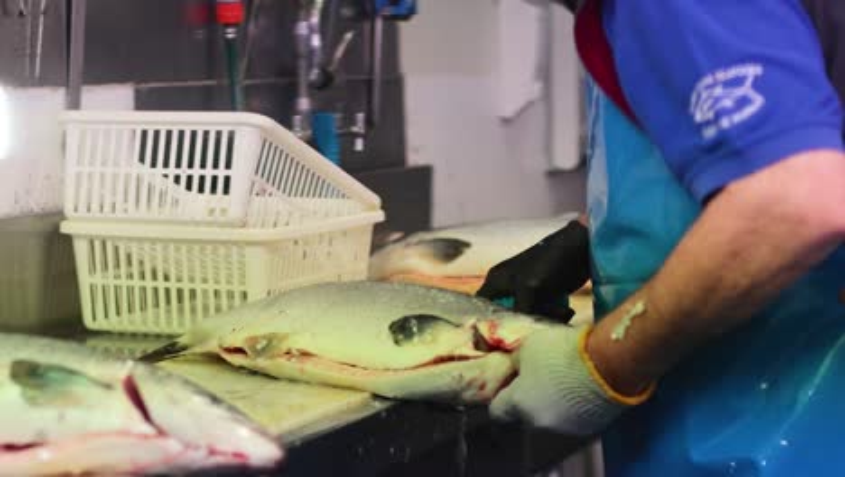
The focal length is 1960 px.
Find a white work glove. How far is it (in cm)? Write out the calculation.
Pixel: (560, 385)
Endpoints: (520, 373), (645, 400)
Size in pixels = √((645 − 520)² + (400 − 373)²) = 128 px
Physical size ≈ 17.6 cm
Distance = focal length × physical size ÷ size in pixels = 1960 × 17.6 ÷ 128 = 269.5 cm
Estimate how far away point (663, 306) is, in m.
2.505
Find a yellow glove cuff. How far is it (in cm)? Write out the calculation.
Pixel: (602, 380)
Endpoints: (578, 346), (640, 403)
Size in pixels = √((640 − 578)² + (403 − 346)²) = 84 px
Physical size ≈ 11.3 cm
Distance = focal length × physical size ÷ size in pixels = 1960 × 11.3 ÷ 84 = 263.7 cm
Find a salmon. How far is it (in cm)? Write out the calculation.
Pixel: (369, 340)
Endpoints: (148, 355), (549, 326)
Size in pixels = √((549 − 148)² + (355 − 326)²) = 402 px
Physical size ≈ 62.0 cm
Distance = focal length × physical size ÷ size in pixels = 1960 × 62.0 ÷ 402 = 302.3 cm
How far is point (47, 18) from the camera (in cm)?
363.0
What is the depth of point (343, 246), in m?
3.630
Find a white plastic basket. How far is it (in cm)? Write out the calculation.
Pixel: (206, 266)
Endpoints: (80, 284), (369, 248)
Size in pixels = √((369 − 80)² + (284 − 248)²) = 291 px
Physical size ≈ 51.0 cm
Distance = focal length × physical size ÷ size in pixels = 1960 × 51.0 ÷ 291 = 343.5 cm
